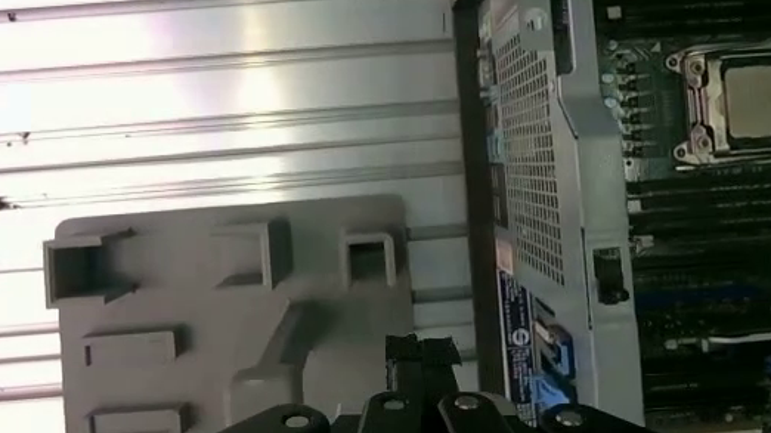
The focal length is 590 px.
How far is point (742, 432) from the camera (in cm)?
34.5
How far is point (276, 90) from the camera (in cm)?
37.1
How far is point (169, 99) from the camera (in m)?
0.37
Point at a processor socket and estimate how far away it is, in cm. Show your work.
Location: (751, 93)
Edge pixels: (746, 44), (755, 159)
Size in pixels = √((755 − 746)² + (159 − 44)²) = 115 px
Actual size ≈ 7.1 cm
Distance from the camera = focal length × actual size / size in pixels = 590 × 7.1 / 115 = 36.4 cm
